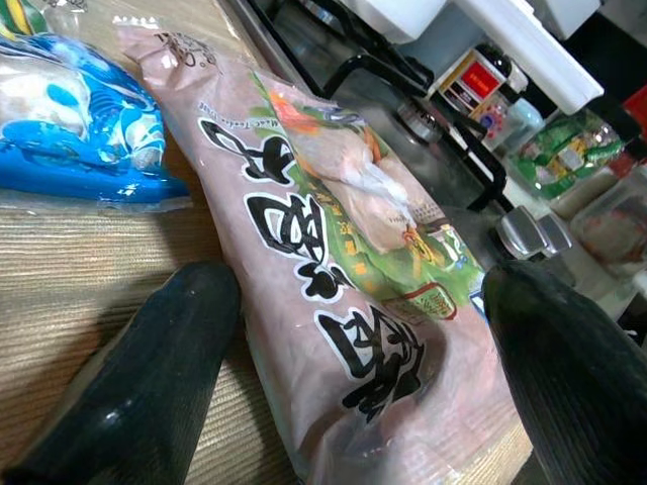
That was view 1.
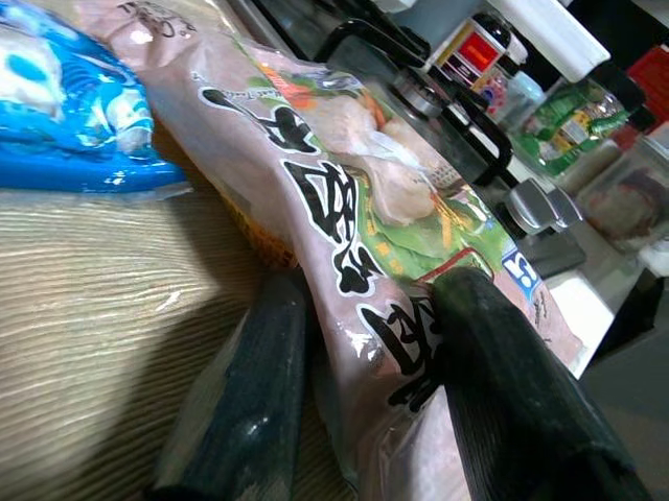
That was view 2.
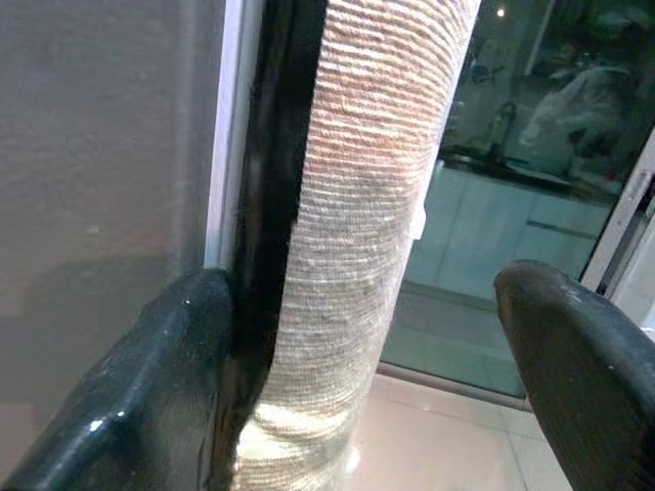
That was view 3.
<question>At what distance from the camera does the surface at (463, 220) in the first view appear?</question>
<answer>~25.7 centimetres</answer>
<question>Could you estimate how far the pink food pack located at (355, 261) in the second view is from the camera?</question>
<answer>~9.1 centimetres</answer>
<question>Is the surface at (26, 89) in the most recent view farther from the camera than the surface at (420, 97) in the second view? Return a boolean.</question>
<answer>false</answer>
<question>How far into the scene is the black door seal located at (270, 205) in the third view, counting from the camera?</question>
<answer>~7.9 centimetres</answer>
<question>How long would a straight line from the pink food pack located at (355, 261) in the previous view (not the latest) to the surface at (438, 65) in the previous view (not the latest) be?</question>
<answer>~54.4 centimetres</answer>
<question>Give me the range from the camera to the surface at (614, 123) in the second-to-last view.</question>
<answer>~52.0 centimetres</answer>
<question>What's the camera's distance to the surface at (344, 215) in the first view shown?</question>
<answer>~14.0 centimetres</answer>
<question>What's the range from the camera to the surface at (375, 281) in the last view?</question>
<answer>~9.7 centimetres</answer>
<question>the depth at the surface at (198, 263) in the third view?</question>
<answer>~9.5 centimetres</answer>
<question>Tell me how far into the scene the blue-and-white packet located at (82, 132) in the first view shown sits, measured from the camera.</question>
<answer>~9.7 centimetres</answer>
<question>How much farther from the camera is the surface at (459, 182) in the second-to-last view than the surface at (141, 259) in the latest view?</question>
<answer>8.3 centimetres</answer>
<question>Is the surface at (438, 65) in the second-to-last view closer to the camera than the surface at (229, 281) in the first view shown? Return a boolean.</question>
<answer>false</answer>
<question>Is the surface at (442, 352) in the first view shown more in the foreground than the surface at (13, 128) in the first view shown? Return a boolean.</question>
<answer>false</answer>
